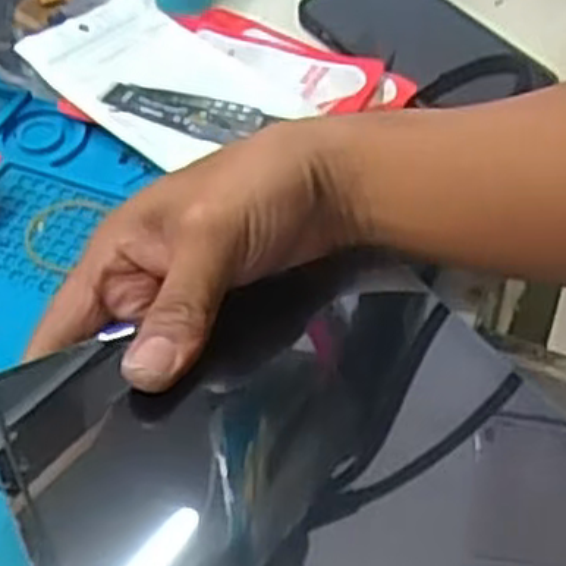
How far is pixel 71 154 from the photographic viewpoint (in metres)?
0.537

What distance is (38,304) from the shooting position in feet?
1.571

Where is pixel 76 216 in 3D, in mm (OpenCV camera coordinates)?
(-103, -34, 511)

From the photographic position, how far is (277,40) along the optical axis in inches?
23.47

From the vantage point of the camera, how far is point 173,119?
54.1 centimetres

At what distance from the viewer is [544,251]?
43.5cm

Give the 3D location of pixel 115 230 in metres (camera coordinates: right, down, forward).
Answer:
(-0.067, -0.021, 0.406)

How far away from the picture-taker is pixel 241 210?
0.392 metres

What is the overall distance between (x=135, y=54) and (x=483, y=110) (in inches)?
8.82

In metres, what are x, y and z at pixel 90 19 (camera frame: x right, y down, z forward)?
(-0.112, -0.153, 0.589)

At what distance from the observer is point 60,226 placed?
1.664 ft

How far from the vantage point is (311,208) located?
0.419 meters

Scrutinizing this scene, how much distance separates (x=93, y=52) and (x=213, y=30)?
7.3cm

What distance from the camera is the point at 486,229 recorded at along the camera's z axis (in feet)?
1.410
